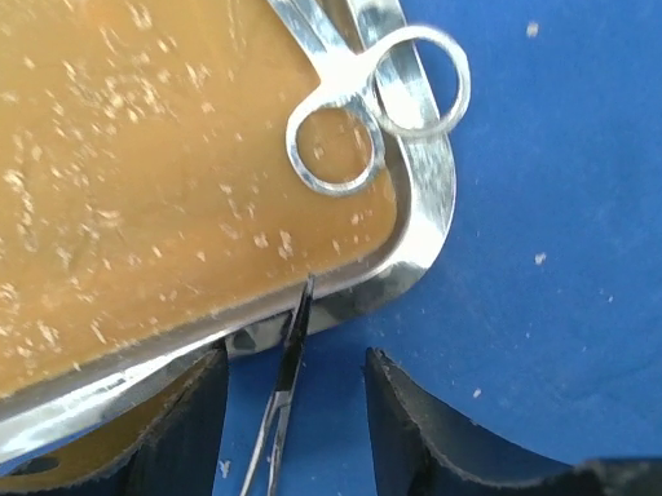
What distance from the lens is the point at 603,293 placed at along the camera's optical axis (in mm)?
155

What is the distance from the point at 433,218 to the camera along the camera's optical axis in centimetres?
14.3

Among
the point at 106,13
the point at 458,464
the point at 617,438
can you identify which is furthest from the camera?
the point at 617,438

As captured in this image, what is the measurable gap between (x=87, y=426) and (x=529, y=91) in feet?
0.546

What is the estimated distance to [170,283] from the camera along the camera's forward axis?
5.87 inches

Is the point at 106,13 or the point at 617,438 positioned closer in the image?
the point at 106,13

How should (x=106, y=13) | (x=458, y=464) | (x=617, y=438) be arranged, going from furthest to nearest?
(x=617, y=438)
(x=106, y=13)
(x=458, y=464)

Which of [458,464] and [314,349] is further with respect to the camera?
[314,349]

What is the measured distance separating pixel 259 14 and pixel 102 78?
0.047 meters

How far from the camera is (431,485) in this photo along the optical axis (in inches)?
2.65

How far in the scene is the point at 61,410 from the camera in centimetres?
15.1

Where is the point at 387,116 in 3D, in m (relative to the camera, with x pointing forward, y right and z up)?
(0.138, 0.015, 0.035)

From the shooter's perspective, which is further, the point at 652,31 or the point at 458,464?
the point at 652,31

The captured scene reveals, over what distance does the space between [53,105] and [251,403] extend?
0.345 feet

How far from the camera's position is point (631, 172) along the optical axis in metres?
0.150

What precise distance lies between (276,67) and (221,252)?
2.14 inches

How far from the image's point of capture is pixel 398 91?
0.137 m

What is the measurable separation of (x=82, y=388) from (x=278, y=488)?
0.230ft

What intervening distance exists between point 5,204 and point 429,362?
0.136 meters

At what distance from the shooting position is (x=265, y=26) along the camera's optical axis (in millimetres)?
140

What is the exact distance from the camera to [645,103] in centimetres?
14.7

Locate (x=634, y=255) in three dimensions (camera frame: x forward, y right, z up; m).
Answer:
(0.153, 0.092, -0.002)

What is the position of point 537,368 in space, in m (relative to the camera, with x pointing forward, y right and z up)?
(0.158, 0.065, -0.038)
